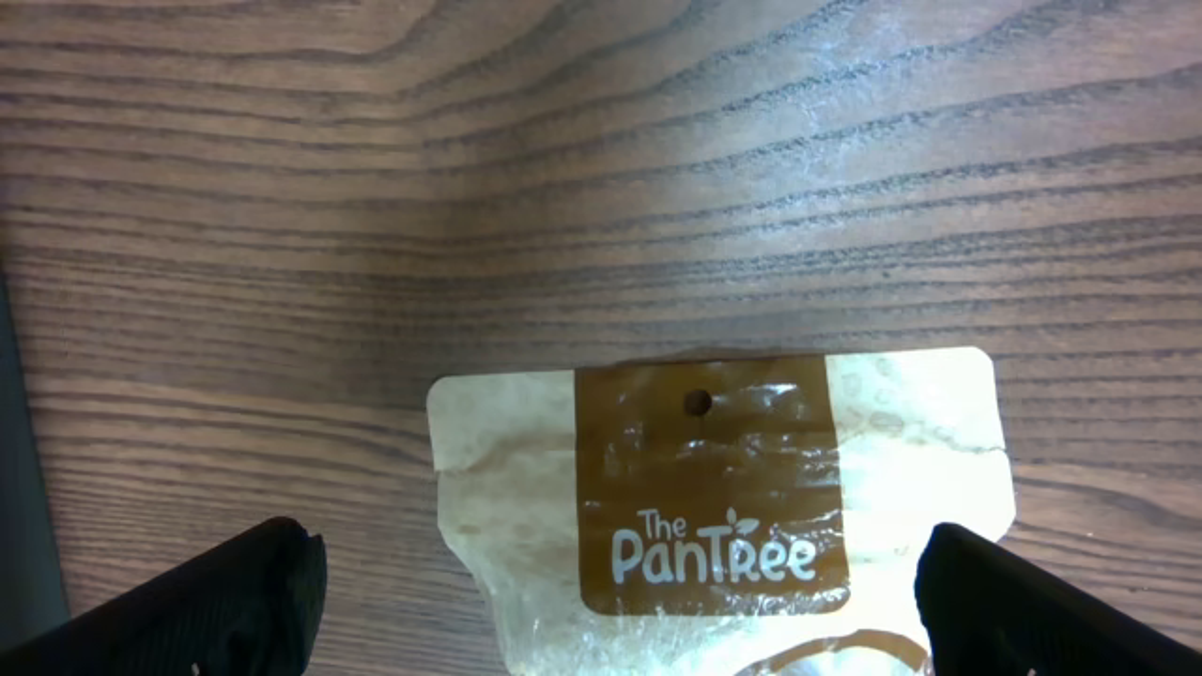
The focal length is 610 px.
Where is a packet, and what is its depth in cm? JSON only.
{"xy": [695, 506], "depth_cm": 16.1}
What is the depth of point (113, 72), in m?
0.16
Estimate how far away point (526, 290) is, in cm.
16.9
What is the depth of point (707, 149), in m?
0.15
